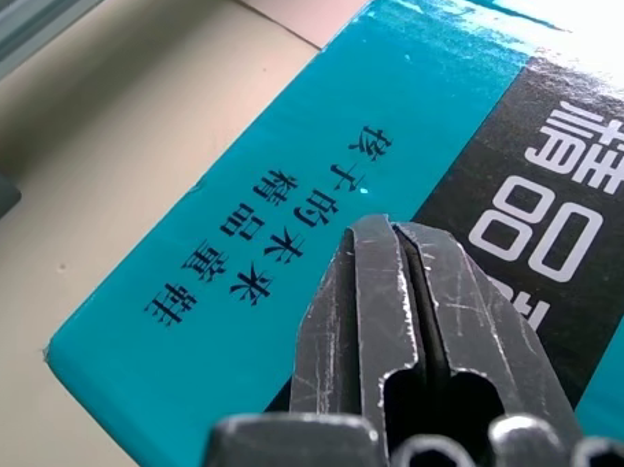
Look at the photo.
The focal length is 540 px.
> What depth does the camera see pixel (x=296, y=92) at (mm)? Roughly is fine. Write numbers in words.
One hundred fifty-five millimetres.
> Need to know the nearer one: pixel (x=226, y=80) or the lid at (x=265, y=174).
The lid at (x=265, y=174).
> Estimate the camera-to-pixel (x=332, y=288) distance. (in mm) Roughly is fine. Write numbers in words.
Seventy-five millimetres.
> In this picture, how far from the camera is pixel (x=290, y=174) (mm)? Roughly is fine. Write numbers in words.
One hundred thirty-nine millimetres.
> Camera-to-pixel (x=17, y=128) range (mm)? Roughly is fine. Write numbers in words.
Two hundred eighty-six millimetres.
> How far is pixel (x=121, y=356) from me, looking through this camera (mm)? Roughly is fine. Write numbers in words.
One hundred twenty-six millimetres.
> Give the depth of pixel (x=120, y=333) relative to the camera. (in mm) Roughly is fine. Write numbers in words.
One hundred twenty-nine millimetres.
